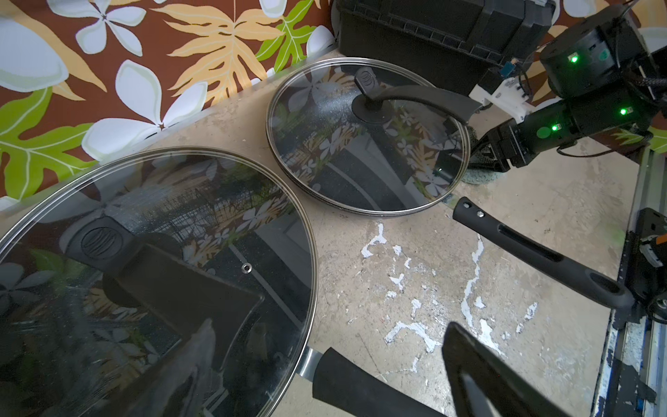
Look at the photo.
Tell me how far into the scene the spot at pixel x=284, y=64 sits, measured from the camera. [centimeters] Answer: 58.2 centimeters or so.
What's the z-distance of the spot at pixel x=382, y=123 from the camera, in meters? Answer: The depth is 0.328 meters.
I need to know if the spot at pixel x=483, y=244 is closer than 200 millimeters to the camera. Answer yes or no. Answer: No
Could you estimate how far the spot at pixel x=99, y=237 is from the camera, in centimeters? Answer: Its depth is about 18.1 centimeters.
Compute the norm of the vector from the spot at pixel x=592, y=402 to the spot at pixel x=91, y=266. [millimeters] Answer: 538 millimeters or so.
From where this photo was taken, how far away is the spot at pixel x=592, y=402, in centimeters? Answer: About 28.1 centimeters.
